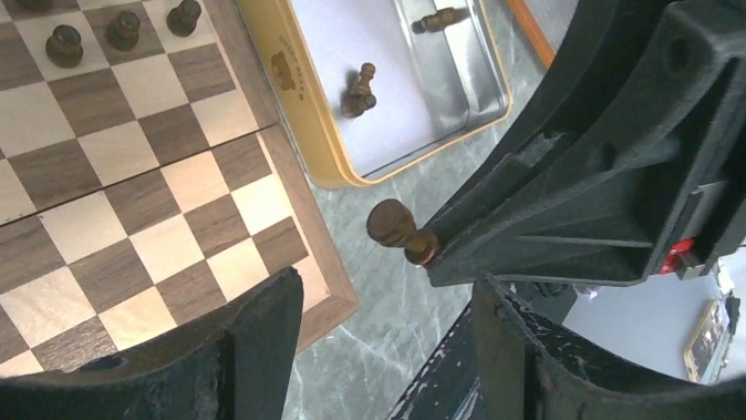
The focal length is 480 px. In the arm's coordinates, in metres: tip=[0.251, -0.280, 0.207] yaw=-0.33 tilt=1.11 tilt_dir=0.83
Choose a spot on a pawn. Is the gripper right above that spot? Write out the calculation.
Pawn: pixel (124, 26)
Going straight down, the gripper lands at: (212, 263)
Error right in the picture ~ -0.057 m
Error up in the picture ~ 0.119 m
Picture right, in the arm's axes = (cos(yaw), sin(yaw)) = (cos(-0.33), sin(-0.33)) = (0.946, -0.324)
Picture up, in the arm's axes = (-sin(yaw), cos(yaw)) = (0.324, 0.946)
Move = error right * picture right + error up * picture up = -0.057 * (0.946, -0.324) + 0.119 * (0.324, 0.946) = (-0.015, 0.131) m
Target = tip + move = (0.251, -0.280) + (-0.015, 0.131) = (0.236, -0.149) m
Length of the move = sqrt((-0.015)**2 + 0.131**2) = 0.132 m
Lined up (within 0.02 m)? 0.132 >= 0.02, so no
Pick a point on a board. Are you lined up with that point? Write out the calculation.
Board: pixel (127, 206)
Going straight down, the gripper lands at: (212, 263)
Error right in the picture ~ -0.046 m
Error up in the picture ~ 0.031 m
Picture right, in the arm's axes = (cos(yaw), sin(yaw)) = (cos(-0.33), sin(-0.33)) = (0.946, -0.324)
Picture up, in the arm's axes = (-sin(yaw), cos(yaw)) = (0.324, 0.946)
Move = error right * picture right + error up * picture up = -0.046 * (0.946, -0.324) + 0.031 * (0.324, 0.946) = (-0.033, 0.044) m
Target = tip + move = (0.251, -0.280) + (-0.033, 0.044) = (0.218, -0.236) m
Length of the move = sqrt((-0.033)**2 + 0.044**2) = 0.055 m
Lined up (within 0.02 m)? 0.055 >= 0.02, so no
